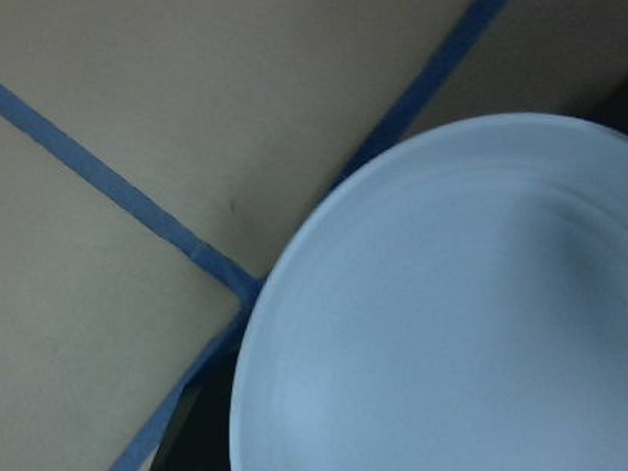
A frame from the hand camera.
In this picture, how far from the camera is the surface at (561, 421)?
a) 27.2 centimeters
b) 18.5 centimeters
a
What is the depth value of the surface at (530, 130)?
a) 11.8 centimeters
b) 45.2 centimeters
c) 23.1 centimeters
c
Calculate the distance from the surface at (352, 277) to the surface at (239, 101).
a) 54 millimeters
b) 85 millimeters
b
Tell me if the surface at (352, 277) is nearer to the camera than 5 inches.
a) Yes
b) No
b
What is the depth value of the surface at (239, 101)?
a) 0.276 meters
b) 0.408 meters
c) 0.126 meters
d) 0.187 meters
a
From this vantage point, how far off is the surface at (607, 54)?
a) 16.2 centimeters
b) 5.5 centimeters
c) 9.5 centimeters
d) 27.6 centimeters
d
